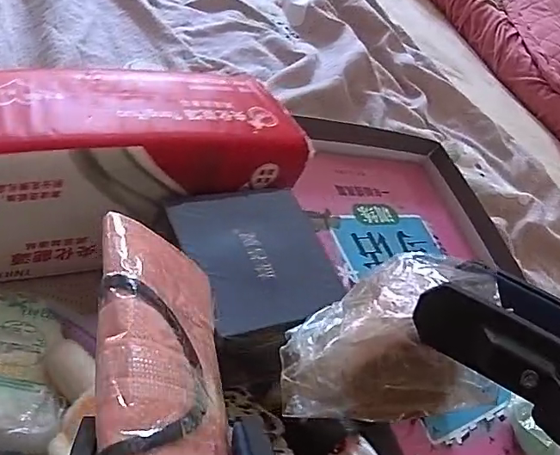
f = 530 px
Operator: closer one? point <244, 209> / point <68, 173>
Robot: point <68, 173>
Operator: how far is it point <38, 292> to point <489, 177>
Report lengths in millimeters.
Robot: 493 millimetres
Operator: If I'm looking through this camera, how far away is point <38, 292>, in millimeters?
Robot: 241 millimetres
